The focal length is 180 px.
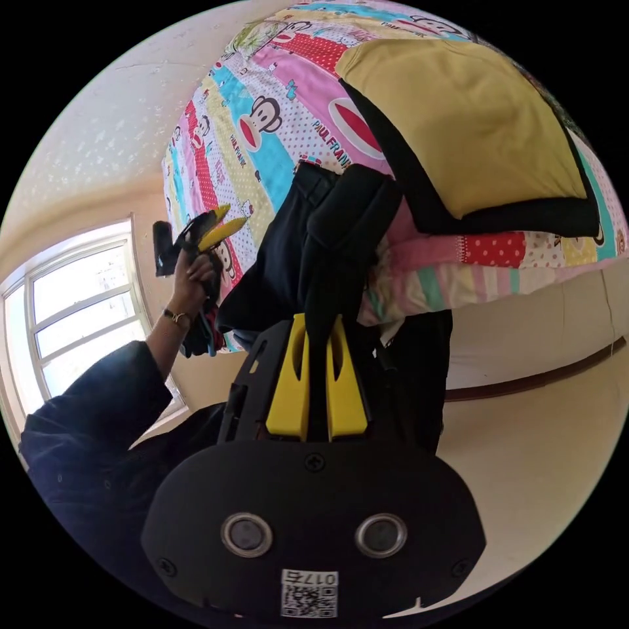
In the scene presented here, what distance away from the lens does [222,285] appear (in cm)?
69.9

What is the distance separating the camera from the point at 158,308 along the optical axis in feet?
4.10

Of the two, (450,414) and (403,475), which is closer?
(403,475)

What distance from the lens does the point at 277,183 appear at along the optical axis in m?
0.36

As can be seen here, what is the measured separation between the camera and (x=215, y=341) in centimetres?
82.6

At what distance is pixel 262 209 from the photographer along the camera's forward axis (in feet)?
1.38

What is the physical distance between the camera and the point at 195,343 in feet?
2.50

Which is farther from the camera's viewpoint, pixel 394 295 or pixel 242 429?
pixel 394 295

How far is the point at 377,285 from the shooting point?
29.7 centimetres

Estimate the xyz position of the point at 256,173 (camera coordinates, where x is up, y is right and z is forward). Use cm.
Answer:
(40.4, -15.8, 38.7)

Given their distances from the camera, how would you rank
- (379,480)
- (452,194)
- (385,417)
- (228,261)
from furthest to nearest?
1. (228,261)
2. (452,194)
3. (385,417)
4. (379,480)

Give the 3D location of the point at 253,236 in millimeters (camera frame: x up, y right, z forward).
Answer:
(245, -175, 474)

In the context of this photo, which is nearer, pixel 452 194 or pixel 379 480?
pixel 379 480

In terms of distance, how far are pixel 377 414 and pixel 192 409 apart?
1.91 metres

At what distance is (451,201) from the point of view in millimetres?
136

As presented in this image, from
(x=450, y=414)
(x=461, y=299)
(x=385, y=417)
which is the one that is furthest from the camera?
(x=450, y=414)

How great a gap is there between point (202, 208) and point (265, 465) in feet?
3.00

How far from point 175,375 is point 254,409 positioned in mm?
1799

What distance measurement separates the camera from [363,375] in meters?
0.08

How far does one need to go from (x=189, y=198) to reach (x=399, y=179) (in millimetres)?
1026

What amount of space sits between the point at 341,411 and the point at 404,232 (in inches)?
10.48

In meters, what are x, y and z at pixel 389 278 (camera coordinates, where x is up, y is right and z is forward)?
(0.072, 0.122, 0.278)

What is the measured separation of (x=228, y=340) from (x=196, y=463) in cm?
85.5
